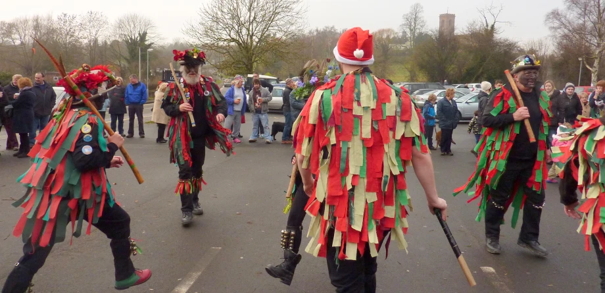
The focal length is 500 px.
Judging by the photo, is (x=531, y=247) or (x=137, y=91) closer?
(x=531, y=247)

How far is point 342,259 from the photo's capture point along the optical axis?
2838 mm

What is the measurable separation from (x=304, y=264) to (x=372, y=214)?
187 cm

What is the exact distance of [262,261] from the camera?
4.55 metres

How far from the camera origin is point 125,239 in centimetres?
364

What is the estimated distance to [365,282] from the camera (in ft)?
10.6

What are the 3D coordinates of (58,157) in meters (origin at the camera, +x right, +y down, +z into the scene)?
(-1.60, 0.07, 3.27)

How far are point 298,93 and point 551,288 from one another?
107 inches

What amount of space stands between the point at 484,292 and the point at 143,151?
913 cm

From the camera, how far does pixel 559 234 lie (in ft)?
18.3

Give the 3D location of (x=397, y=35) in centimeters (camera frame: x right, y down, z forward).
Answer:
(1288, -1497, 6744)

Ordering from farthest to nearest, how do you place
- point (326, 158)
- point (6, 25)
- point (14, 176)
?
point (6, 25)
point (14, 176)
point (326, 158)

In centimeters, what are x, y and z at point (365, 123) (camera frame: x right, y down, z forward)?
(36, -13, 282)

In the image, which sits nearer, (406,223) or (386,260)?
(406,223)

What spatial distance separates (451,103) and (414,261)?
8351mm

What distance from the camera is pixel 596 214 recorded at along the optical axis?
3.23 m

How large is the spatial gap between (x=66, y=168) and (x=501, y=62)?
158ft

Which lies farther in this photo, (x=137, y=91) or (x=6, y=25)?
(x=6, y=25)

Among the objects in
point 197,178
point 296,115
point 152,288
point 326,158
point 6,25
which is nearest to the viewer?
point 326,158

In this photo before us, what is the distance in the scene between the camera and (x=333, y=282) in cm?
291

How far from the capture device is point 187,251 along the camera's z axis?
4766mm

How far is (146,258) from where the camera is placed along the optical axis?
4586 millimetres

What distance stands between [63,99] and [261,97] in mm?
9926
